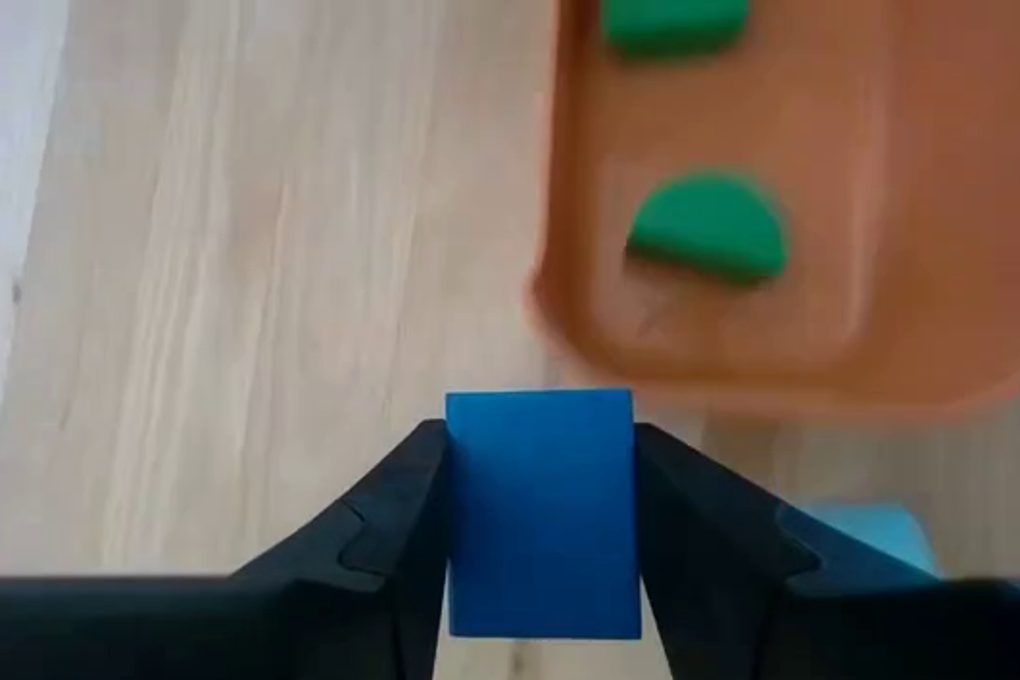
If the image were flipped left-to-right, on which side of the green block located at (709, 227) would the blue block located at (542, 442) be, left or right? right
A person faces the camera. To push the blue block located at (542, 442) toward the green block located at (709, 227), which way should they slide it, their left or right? left
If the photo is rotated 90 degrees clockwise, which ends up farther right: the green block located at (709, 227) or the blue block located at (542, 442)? the green block
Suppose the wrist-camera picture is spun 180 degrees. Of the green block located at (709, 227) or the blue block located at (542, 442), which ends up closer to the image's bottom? the green block
